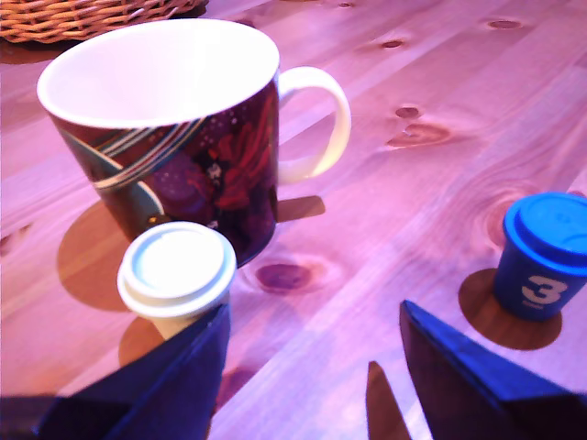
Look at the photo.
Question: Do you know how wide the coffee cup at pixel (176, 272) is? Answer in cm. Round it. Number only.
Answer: 3

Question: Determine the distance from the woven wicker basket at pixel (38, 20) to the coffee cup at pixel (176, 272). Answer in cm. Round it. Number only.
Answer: 30

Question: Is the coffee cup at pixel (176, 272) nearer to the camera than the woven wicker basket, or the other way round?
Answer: coffee cup

